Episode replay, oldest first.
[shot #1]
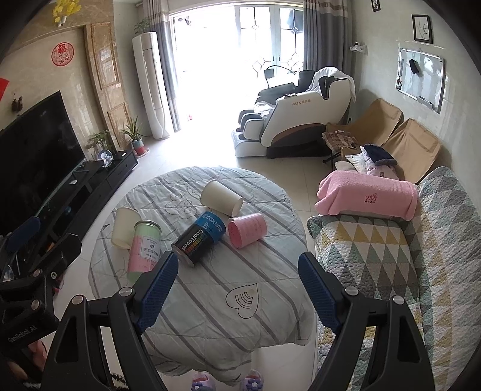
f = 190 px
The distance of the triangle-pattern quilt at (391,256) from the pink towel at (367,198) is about 12.8 inches.
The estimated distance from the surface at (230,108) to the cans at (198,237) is 120.9 inches.
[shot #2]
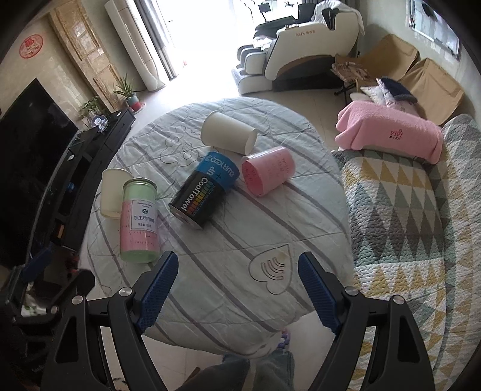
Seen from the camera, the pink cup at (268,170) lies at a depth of 10.0 inches.
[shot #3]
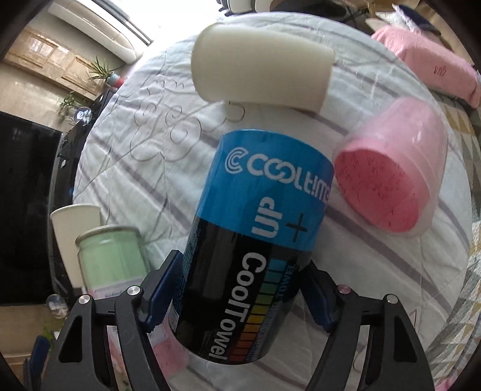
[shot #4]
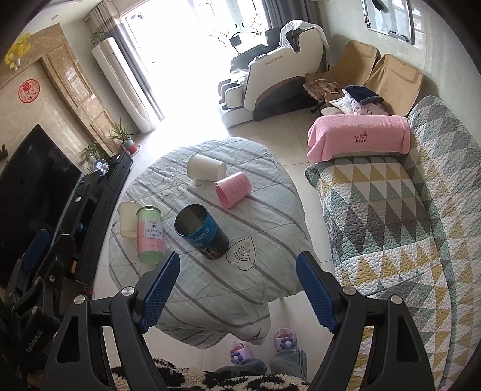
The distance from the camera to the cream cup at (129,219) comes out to 17.1 inches.
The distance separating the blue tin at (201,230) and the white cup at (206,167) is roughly 8.5 inches.
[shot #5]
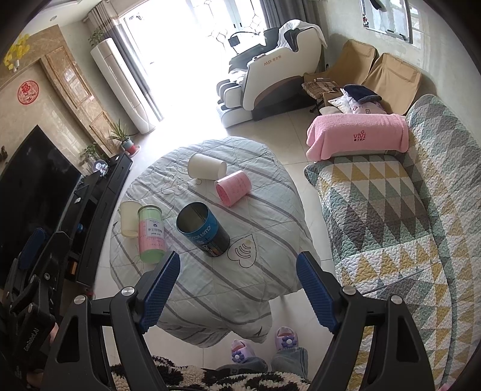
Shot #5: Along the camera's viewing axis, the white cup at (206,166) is 18.2 inches out.
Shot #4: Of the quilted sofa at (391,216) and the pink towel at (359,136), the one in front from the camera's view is the quilted sofa.
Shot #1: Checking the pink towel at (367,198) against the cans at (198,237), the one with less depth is the cans.
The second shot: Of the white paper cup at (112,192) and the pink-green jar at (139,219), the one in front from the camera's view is the pink-green jar.
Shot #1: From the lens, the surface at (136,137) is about 85.0 inches away.
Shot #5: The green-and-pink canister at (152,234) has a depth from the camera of 15.0 inches.
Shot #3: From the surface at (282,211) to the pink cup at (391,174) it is 2.1 inches.
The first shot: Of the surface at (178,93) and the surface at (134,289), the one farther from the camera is the surface at (178,93).
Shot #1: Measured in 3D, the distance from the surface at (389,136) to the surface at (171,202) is 66.5 inches.
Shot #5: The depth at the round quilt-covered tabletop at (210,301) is 12.8 inches.
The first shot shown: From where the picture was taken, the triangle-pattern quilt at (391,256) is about 26.2 inches away.
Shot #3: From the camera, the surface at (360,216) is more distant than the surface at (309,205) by 1.3 inches.
